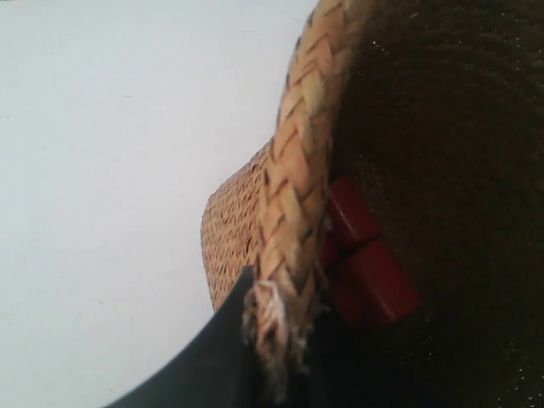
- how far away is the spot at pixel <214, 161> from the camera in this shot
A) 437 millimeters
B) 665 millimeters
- A)
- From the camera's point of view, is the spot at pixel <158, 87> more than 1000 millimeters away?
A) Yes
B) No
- B)
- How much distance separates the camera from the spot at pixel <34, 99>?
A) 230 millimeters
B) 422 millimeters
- B)
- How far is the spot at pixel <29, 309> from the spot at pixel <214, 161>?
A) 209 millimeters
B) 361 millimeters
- A)
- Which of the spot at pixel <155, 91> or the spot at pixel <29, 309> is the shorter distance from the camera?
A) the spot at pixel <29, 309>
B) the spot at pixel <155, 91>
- A)
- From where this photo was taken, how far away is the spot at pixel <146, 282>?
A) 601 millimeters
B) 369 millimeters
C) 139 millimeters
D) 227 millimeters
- B)
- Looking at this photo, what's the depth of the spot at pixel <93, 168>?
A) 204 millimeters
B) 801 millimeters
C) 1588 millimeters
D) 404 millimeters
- D)
